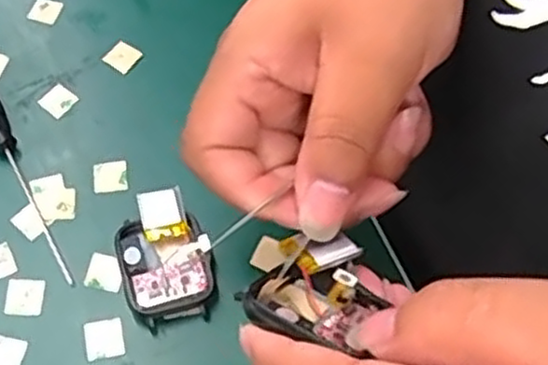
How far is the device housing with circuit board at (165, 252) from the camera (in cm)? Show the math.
Endpoints: (148, 191), (178, 319)
Real size ≈ 5.6 cm
Size in pixels = √((178 − 148)² + (319 − 191)²) = 131 px
Focal length ≈ 730 px
Distance = focal length × real size / size in pixels = 730 × 5.6 / 131 = 31.2 cm
